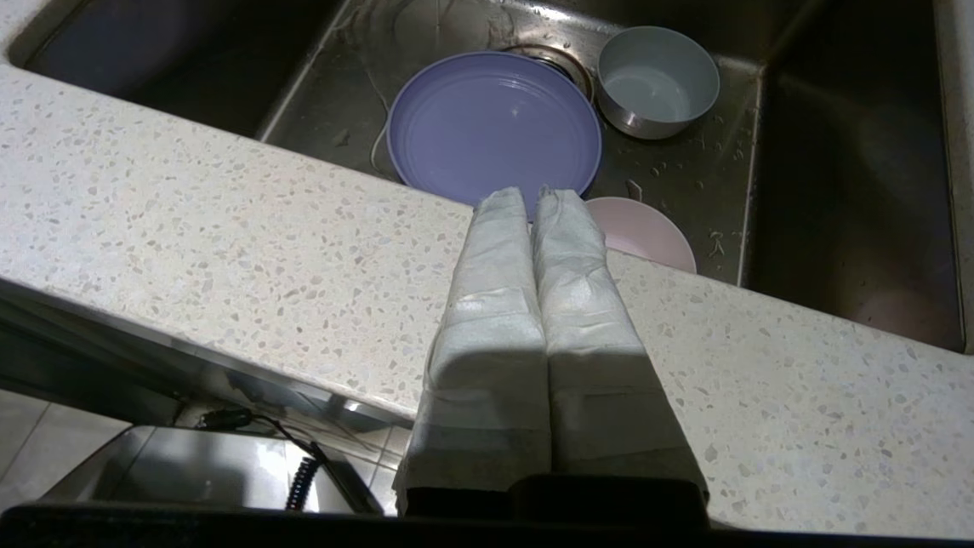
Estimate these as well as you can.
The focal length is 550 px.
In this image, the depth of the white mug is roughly 56 cm.
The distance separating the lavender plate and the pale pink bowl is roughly 18 cm.
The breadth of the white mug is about 12 cm.
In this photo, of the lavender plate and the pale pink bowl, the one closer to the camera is the pale pink bowl.
